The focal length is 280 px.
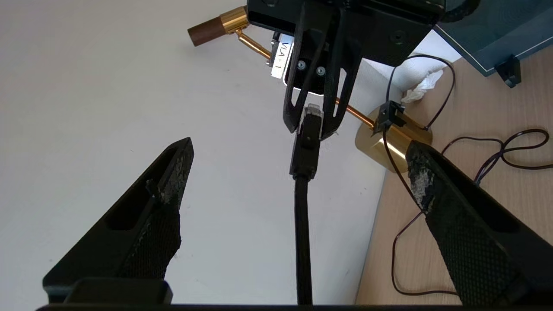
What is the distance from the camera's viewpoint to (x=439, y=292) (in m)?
0.389

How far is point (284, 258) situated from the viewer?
48.2 centimetres

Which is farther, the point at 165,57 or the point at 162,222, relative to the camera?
the point at 165,57

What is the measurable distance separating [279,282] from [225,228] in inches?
5.01

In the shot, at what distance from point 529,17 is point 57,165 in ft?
2.407

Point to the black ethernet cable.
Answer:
(303,224)

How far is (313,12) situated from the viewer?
16.0 cm

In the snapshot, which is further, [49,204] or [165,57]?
[165,57]

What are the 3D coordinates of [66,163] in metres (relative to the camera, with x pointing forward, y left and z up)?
(0.409, 0.311, -0.008)

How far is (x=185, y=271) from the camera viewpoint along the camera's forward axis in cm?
41.6

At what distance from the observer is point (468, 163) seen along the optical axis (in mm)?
461

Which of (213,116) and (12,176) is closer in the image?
(12,176)

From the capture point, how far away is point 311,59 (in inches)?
6.49

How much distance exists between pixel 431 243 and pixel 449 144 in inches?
7.53

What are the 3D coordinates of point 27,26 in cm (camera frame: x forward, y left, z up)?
(45.7, 40.9, 21.6)

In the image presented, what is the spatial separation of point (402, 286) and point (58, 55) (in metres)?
0.675

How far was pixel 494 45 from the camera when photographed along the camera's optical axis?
47.2 centimetres

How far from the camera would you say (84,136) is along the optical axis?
0.431m
